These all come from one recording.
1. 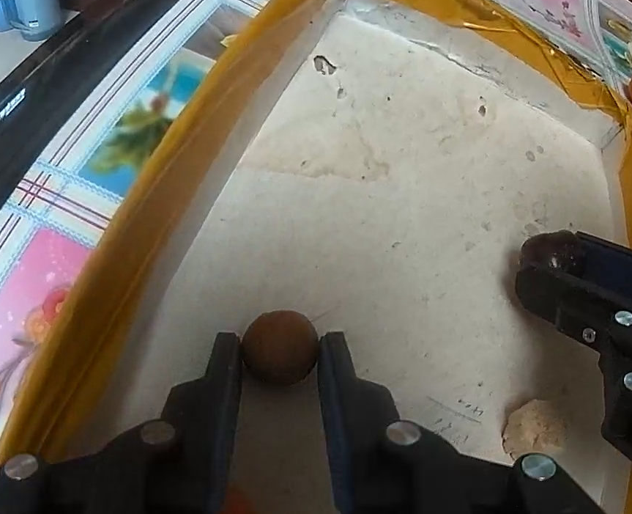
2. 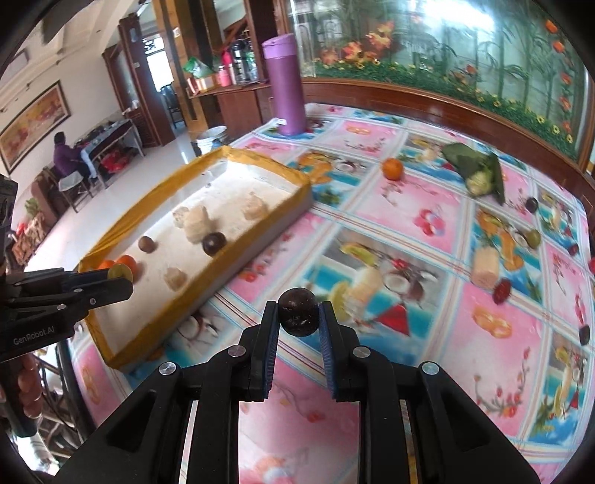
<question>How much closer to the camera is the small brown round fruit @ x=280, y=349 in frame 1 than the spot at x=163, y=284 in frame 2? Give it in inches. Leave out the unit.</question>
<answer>4.2</answer>
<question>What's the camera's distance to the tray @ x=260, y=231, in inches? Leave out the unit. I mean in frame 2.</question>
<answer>8.5</answer>
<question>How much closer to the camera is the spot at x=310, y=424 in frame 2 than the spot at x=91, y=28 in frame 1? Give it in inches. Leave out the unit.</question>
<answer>2.0</answer>
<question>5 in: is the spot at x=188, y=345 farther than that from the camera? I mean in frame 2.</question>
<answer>yes</answer>
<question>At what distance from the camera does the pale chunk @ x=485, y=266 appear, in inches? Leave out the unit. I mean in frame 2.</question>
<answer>6.2</answer>
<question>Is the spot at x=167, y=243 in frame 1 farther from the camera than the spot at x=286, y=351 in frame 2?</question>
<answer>no</answer>
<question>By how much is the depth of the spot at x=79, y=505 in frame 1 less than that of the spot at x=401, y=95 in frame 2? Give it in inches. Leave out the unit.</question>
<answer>31.3</answer>
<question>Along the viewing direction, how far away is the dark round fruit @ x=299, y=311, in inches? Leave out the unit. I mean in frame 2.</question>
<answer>4.4</answer>
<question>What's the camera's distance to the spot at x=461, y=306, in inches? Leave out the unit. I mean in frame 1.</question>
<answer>6.1</answer>
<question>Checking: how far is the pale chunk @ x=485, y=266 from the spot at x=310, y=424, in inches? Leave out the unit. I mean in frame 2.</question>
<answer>7.8</answer>
